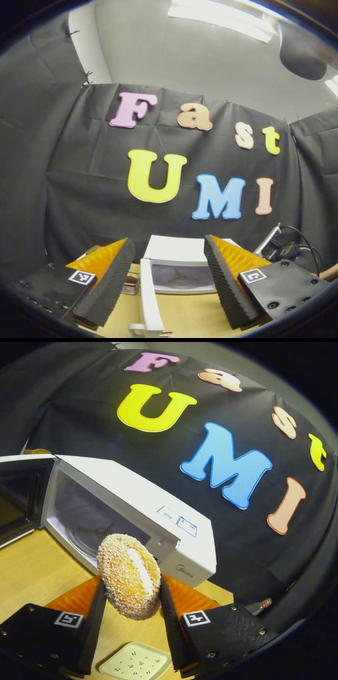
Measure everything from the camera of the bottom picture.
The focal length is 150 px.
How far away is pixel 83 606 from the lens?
0.068 metres

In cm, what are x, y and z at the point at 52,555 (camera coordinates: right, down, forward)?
(-28.0, 12.8, 27.3)

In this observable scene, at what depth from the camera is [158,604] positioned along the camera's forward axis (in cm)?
10.9

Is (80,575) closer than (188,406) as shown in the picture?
Yes

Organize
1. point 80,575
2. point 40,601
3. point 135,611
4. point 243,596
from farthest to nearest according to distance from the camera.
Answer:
point 243,596 → point 80,575 → point 40,601 → point 135,611

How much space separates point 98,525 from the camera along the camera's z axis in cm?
41.4

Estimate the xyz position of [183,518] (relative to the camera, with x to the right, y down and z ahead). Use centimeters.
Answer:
(3.3, 1.8, 32.6)

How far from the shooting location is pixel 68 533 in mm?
313

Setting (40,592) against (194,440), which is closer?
(40,592)

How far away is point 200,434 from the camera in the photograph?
51.5 centimetres

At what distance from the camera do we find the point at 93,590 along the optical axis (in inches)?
3.65

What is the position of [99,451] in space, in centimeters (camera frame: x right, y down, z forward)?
(-28.4, -29.7, 55.3)

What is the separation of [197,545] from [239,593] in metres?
0.718

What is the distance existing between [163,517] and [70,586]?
271 millimetres

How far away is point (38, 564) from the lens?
225 millimetres

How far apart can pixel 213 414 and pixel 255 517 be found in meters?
0.508

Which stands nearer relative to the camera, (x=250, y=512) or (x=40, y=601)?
(x=40, y=601)

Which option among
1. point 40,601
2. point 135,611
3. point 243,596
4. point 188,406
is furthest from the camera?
point 243,596

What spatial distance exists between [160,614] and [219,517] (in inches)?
17.71

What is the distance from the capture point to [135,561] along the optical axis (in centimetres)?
12.0

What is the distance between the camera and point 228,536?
608 millimetres

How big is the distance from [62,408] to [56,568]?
2.588ft

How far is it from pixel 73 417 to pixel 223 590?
45.35 inches
